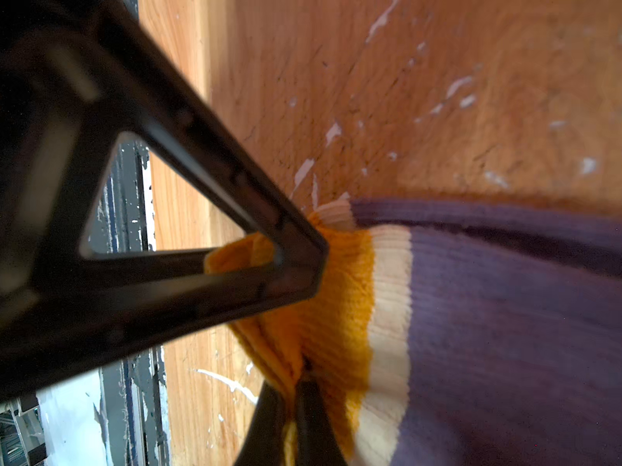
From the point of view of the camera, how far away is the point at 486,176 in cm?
6.7

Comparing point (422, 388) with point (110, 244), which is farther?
point (110, 244)

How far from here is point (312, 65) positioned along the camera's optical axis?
8.8cm

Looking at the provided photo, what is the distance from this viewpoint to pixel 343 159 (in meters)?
0.086

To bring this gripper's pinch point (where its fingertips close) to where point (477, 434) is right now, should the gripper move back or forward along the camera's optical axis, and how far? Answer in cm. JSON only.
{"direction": "back", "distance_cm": 2.8}

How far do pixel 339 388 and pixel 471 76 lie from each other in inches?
3.44

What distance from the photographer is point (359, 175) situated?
84mm

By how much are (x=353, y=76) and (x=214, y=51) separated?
0.233 feet

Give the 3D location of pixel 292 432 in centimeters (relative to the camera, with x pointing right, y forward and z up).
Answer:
(-0.6, 8.1, -5.7)

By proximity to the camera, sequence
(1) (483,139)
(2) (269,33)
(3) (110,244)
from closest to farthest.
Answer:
(1) (483,139)
(2) (269,33)
(3) (110,244)

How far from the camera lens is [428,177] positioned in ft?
0.243

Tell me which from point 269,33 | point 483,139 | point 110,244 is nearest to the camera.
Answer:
point 483,139

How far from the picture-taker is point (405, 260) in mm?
72

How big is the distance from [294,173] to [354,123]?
2.7cm

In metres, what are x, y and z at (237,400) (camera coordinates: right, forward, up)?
(-0.037, 0.129, -0.077)

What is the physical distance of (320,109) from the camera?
0.289 feet

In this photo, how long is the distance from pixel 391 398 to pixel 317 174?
67 millimetres

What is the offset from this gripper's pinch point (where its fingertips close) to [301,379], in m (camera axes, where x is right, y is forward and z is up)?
(0.006, -0.012, 0.005)

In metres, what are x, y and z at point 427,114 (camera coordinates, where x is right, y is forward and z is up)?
(0.031, 0.072, 0.030)

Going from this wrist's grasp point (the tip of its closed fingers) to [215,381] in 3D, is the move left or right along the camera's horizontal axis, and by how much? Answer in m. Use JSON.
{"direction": "left", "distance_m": 0.042}

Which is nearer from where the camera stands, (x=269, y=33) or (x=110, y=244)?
(x=269, y=33)

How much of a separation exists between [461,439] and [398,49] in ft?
0.317

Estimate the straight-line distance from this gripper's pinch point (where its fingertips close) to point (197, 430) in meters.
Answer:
0.102

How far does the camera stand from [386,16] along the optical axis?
7.4cm

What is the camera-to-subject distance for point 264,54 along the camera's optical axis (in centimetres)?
9.8
